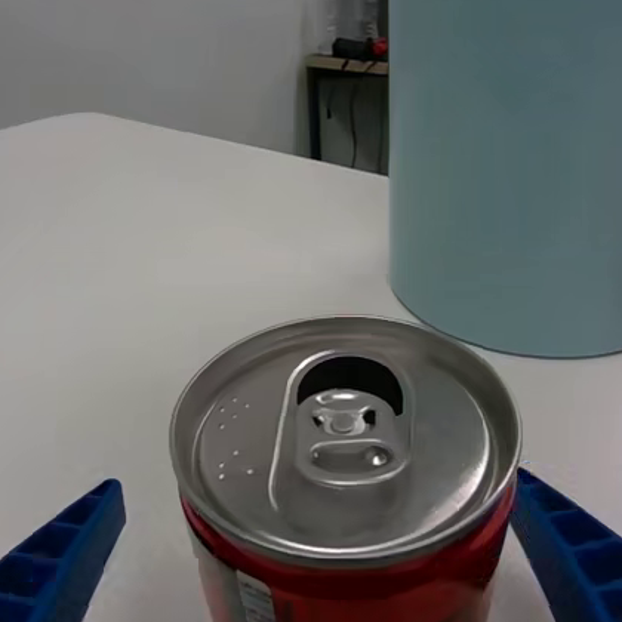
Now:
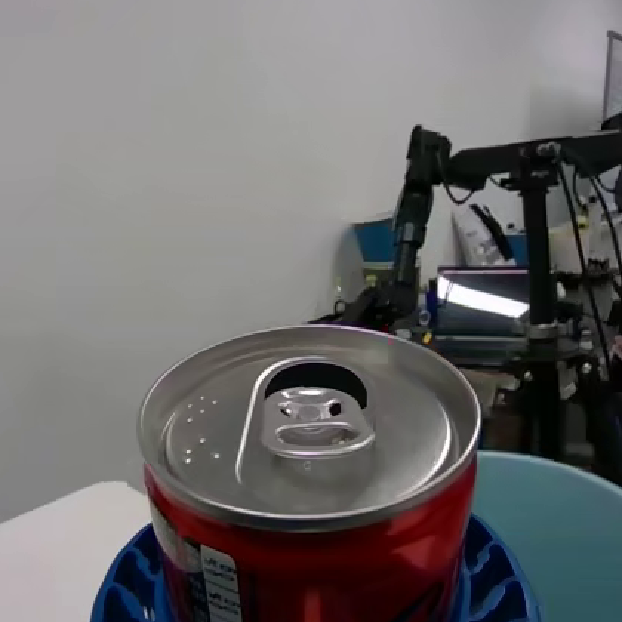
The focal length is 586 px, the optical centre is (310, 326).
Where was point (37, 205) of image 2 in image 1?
out of view
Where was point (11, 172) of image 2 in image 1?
out of view
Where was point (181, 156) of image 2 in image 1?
out of view
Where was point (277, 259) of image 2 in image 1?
out of view
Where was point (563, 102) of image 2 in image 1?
out of view
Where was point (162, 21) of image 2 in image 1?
out of view
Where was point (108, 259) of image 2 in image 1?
out of view
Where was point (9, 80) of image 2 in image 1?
out of view
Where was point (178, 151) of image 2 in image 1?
out of view
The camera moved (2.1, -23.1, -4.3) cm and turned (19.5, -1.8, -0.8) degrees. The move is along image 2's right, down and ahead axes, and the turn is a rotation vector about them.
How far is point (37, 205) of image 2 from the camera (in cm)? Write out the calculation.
In image 1: out of view, so can't triangulate
Depth by eye ≈ 123.1 cm
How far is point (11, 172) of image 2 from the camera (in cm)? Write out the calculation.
In image 1: out of view, so can't triangulate
Depth by eye ≈ 118.5 cm
